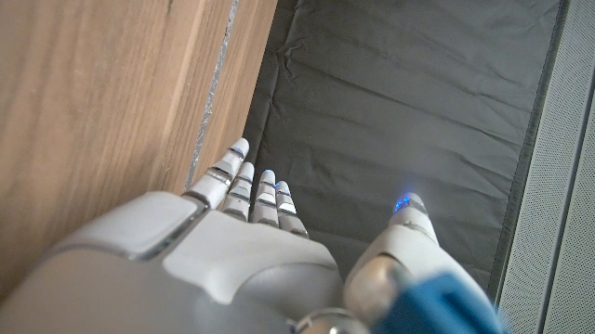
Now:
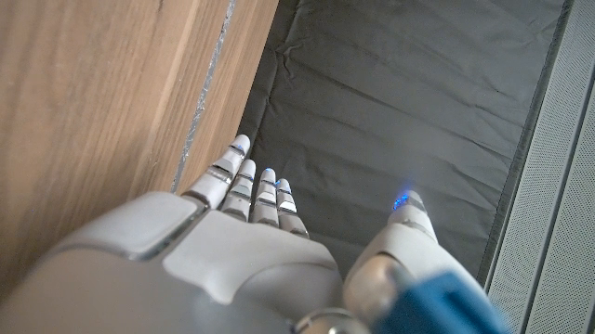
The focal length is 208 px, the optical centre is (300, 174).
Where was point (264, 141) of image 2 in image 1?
[269, 143]
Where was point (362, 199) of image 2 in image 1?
[370, 196]
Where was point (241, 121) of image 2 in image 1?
[245, 124]
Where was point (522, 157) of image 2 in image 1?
[532, 143]
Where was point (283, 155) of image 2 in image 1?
[288, 155]
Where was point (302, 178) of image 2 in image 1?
[309, 177]
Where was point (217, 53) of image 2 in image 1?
[221, 56]
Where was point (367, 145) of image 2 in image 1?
[373, 140]
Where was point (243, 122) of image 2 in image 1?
[247, 126]
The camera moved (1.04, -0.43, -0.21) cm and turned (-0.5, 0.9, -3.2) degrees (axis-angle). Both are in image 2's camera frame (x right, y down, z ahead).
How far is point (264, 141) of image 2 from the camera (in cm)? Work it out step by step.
Same point in image 1: (269, 143)
Lens distortion: small
Without the rotation = (269, 143) rotated by (0.5, -0.9, 3.2) degrees = (267, 139)
Disparity in x = 267 - 264 = 3 px, too small to triangulate
Depth: about 53.8 cm
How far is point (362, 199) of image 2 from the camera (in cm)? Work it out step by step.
Same point in image 1: (370, 196)
Lens distortion: small
Without the rotation = (370, 196) rotated by (0.5, -0.9, 3.2) degrees = (365, 198)
Disparity in x = 365 - 362 = 3 px, too small to triangulate
Depth: about 57.2 cm
